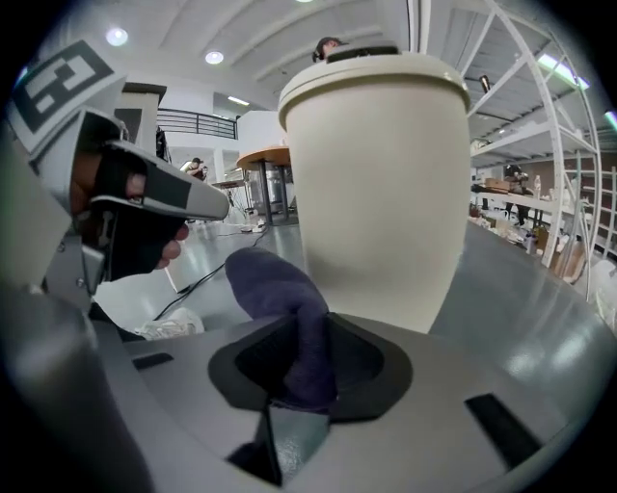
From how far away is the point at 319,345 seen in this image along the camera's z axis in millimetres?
99

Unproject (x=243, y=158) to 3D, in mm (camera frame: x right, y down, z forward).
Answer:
(-627, -795, 1201)

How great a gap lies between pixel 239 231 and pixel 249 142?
4.459 metres

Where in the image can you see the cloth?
(274, 284)

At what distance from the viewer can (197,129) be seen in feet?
10.885

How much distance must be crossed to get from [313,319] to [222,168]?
591.5 cm

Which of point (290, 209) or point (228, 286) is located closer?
point (228, 286)

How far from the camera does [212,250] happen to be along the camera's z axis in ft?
2.967

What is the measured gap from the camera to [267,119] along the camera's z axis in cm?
361.0

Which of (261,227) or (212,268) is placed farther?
(261,227)

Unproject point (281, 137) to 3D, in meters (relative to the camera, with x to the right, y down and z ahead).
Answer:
(-0.815, -3.009, 3.604)

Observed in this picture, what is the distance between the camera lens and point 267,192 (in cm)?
154.9

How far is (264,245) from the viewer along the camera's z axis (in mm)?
924

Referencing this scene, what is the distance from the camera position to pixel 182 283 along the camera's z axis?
1.390 ft

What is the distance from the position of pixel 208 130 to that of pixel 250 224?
4.911 metres

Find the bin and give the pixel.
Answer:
[377, 183]

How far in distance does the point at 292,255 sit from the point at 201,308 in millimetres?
457

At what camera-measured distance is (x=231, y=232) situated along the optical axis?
146.2 cm

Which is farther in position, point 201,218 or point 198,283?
point 198,283
